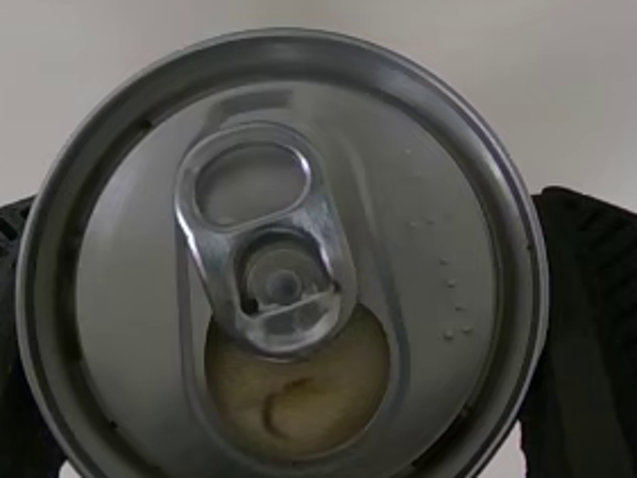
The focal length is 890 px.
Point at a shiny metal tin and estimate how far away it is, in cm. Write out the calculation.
Position in the image: (406, 202)
Opposite edges: (19, 297), (545, 297)
Apparent size = 545 − 19 = 526 px
Real size ≈ 5.4 cm
Depth = focal length × real size ÷ apparent size = 890 × 5.4 ÷ 526 = 9.1 cm
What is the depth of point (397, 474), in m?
0.090
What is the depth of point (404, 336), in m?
0.092
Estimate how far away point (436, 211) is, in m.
0.095
